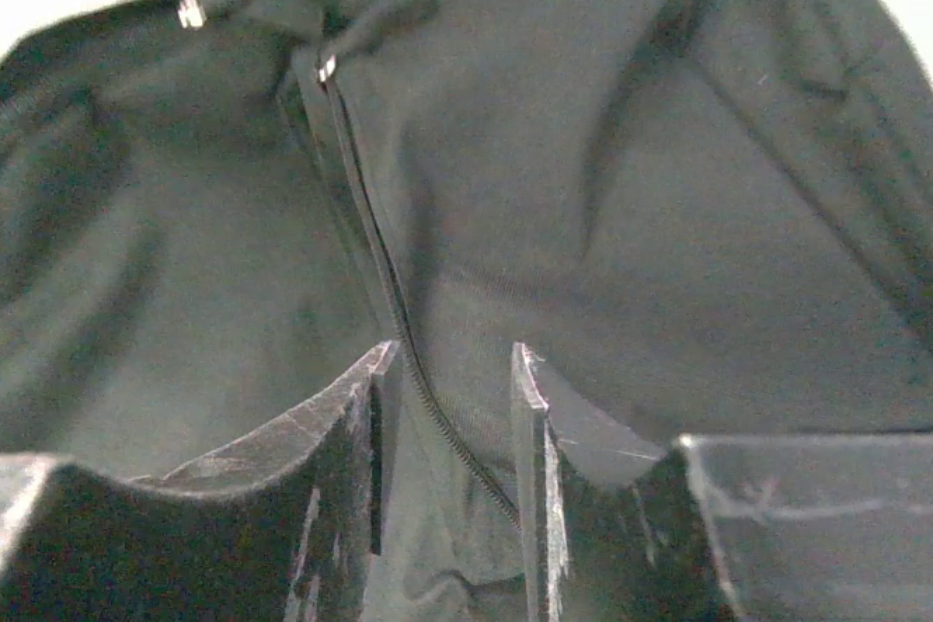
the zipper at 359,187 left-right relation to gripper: left
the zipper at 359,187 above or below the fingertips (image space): above
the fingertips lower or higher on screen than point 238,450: higher
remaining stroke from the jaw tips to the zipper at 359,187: 7.5 centimeters
